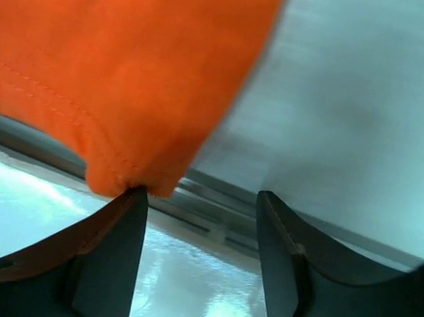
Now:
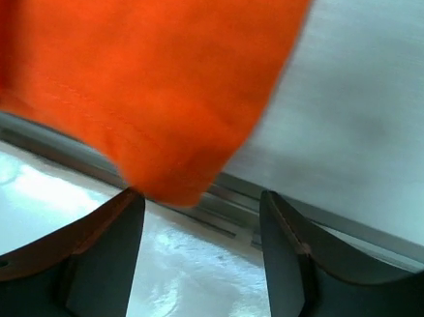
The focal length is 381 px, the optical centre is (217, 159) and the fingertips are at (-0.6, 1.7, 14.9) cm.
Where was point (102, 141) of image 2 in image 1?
[69, 134]
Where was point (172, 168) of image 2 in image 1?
[142, 164]
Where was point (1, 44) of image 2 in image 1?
out of view
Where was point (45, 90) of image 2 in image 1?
[7, 81]
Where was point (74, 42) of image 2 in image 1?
[36, 31]
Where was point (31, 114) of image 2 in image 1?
out of view
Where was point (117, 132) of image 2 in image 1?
[85, 125]
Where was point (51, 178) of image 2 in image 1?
[18, 171]
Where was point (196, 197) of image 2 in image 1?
[167, 194]
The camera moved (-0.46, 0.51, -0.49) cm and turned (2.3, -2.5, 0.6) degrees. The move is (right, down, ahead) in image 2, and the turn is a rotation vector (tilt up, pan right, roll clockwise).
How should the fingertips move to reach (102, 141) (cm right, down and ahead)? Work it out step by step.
Same point in image 1: (69, 134)
Lens distortion: small
Without the rotation = (69, 134) rotated by (-2.3, 2.5, -0.6) degrees = (88, 151)
Shift in x = 88 - 102 = -14 px
Pixels from centre = 88 - 217 = -129 px
Depth = (focal length * move right - pixels from centre * move ahead) / shift = (381 * (-0.46) - (-129) * (-0.49)) / (-14) = (-175.26 - 63.21) / (-14) = -238.47 / (-14) = 17.0 cm
Right of the camera = (x - centre x) * depth / focal length = (102 - 217) * 17.0 / 381 = -5.1 cm
Down from the camera = (y - centre y) * depth / focal length = (141 - 159) * 17.0 / 381 = -0.8 cm
Offset = (right, down, depth) - fingertips = (-5.1, -0.8, 17.0) - (-0.6, 1.7, 14.9) = (-4.5, -2.5, 2.1) cm
Between the fingers? no
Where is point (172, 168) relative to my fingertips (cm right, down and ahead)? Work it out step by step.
Same point in image 1: (142, 164)
Lens distortion: small
Without the rotation = (142, 164) rotated by (-2.3, 2.5, -0.6) degrees = (159, 180)
Shift in x = 159 - 172 = -13 px
Pixels from centre = 159 - 217 = -58 px
Depth = (focal length * move right - pixels from centre * move ahead) / shift = (381 * (-0.46) - (-58) * (-0.49)) / (-13) = (-175.26 - 28.42) / (-13) = -203.68 / (-13) = 15.7 cm
Right of the camera = (x - centre x) * depth / focal length = (172 - 217) * 15.7 / 381 = -1.9 cm
Down from the camera = (y - centre y) * depth / focal length = (168 - 159) * 15.7 / 381 = 0.4 cm
Offset = (right, down, depth) - fingertips = (-1.9, 0.4, 15.7) - (-0.6, 1.7, 14.9) = (-1.3, -1.3, 0.8) cm
Between the fingers? maybe
